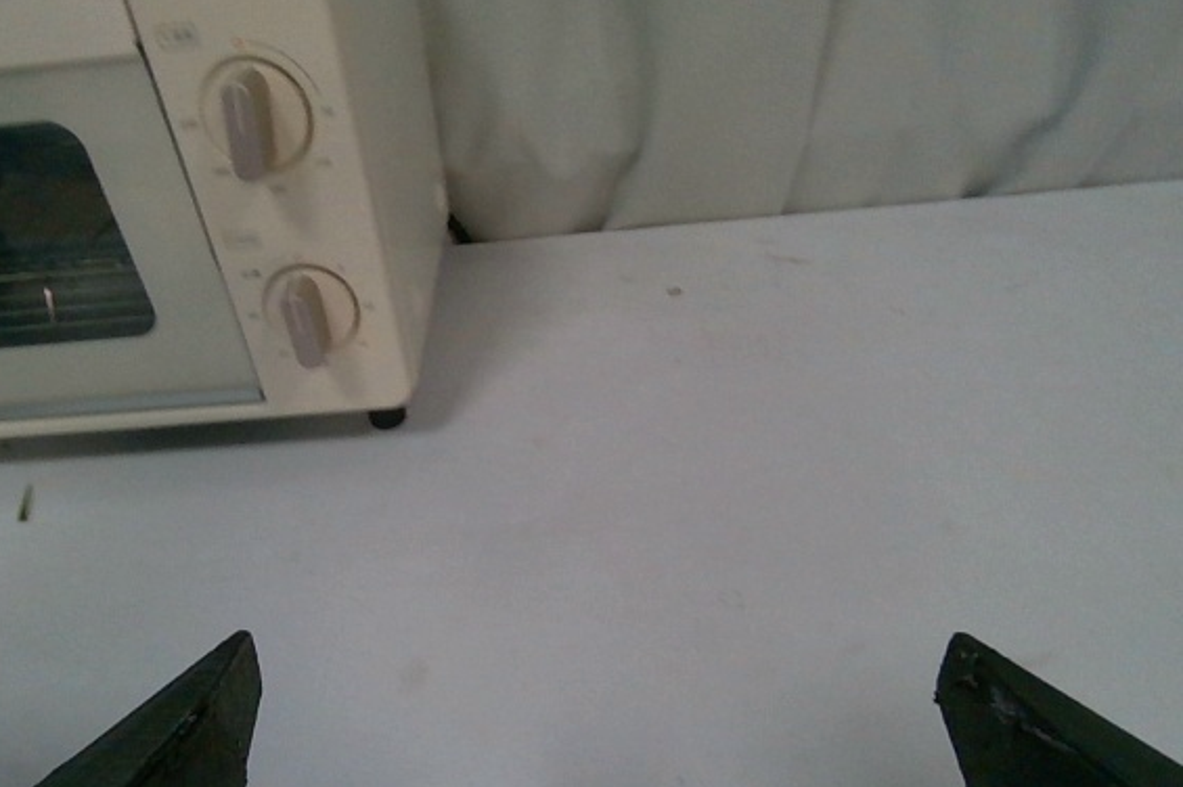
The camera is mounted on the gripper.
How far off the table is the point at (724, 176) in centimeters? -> 3.3 centimetres.
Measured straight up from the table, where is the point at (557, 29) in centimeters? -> 12.3 centimetres.
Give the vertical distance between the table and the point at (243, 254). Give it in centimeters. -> 10.2 centimetres.
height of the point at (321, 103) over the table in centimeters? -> 15.3 centimetres.
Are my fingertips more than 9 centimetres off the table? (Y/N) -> Y.
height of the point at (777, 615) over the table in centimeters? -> 0.0 centimetres.
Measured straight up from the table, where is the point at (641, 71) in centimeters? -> 9.8 centimetres.
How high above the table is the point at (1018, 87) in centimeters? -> 7.2 centimetres.
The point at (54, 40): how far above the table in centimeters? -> 18.0 centimetres.
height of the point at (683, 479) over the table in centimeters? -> 0.0 centimetres.
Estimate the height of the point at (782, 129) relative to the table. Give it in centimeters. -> 6.1 centimetres.
